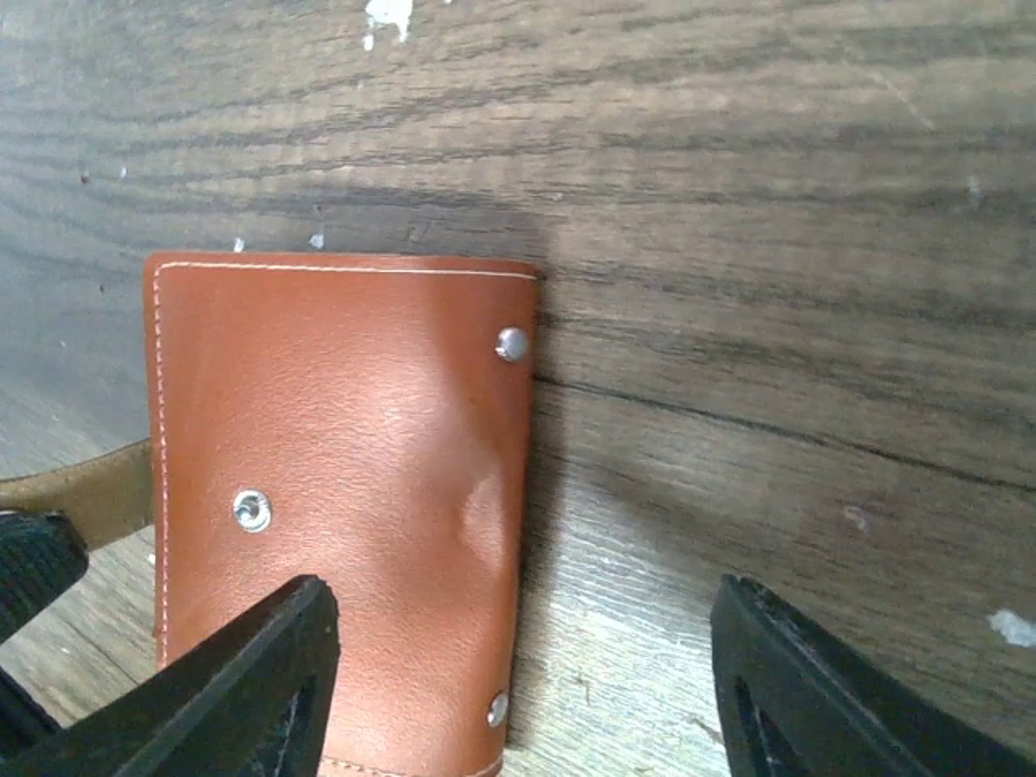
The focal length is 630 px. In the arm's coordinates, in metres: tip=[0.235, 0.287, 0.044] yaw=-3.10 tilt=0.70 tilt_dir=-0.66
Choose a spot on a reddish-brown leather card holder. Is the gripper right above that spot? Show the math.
Reddish-brown leather card holder: at (340, 397)
Where the gripper would land: (611, 567)
Gap right in the picture ~ -0.041 m
Gap up in the picture ~ 0.033 m
Picture right, in the arm's axes = (cos(yaw), sin(yaw)) = (cos(-3.10), sin(-3.10)) = (-0.999, -0.042)
Picture up, in the arm's axes = (-sin(yaw), cos(yaw)) = (0.042, -0.999)
Move = gap right * picture right + gap up * picture up = -0.041 * (-0.999, -0.042) + 0.033 * (0.042, -0.999) = (0.042, -0.031) m
Goal = tip + move = (0.235, 0.287) + (0.042, -0.031) = (0.277, 0.256) m
Length of the move = sqrt(0.042**2 + (-0.031)**2) = 0.052 m
Lined up (within 0.02 m)? 0.052 >= 0.02, so no
